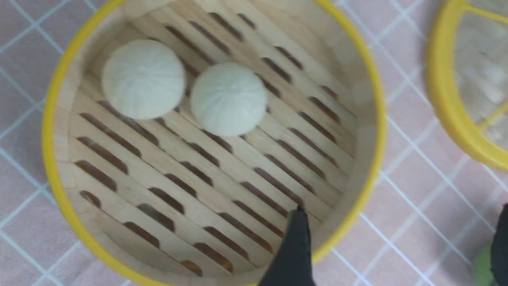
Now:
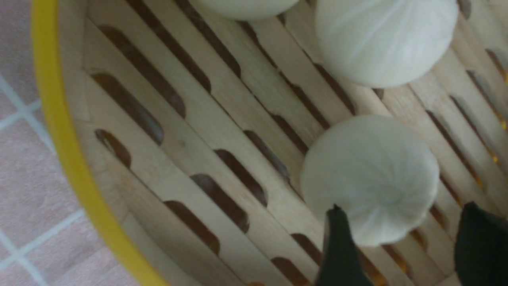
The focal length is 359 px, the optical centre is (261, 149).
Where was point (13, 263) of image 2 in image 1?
[44, 279]
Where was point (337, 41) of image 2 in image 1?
[200, 121]
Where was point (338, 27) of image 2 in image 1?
[198, 114]
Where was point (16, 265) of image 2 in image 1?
[46, 280]
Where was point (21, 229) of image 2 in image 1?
[47, 257]
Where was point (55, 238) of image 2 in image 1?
[68, 260]
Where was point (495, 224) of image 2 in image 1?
on the gripper
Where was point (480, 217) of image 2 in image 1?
on the gripper
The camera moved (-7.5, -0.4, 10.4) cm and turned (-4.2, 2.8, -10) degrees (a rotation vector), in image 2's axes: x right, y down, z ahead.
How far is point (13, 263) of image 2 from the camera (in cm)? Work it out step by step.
In image 1: (44, 279)
Lens distortion: small
With the camera's turn undone = (44, 279) rotated by (4.2, -2.8, 10) degrees = (7, 213)
Shift in y = 213 − 263 = -50 px
Pixels from centre = 213 − 149 = 64 px
Depth = (focal length × move down − pixels from centre × move ahead) ÷ shift = (359 × (-0.4) − 64 × 10.4) ÷ (-50) = (-143.6 − 665.6) ÷ (-50) = -809.2 ÷ (-50) = 16.2 cm
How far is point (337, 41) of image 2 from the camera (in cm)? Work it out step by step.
In image 1: (200, 121)
Lens distortion: small
With the camera's turn undone = (200, 121) rotated by (4.2, -2.8, 10) degrees = (189, 82)
Shift in x = 189 − 337 = -148 px
Pixels from centre = 189 − 261 = -72 px
Depth = (focal length × move right − pixels from centre × move ahead) ÷ shift = (359 × (-7.5) − (-72) × 10.4) ÷ (-148) = (-2692.5 − (-748.8)) ÷ (-148) = -1943.7 ÷ (-148) = 13.1 cm
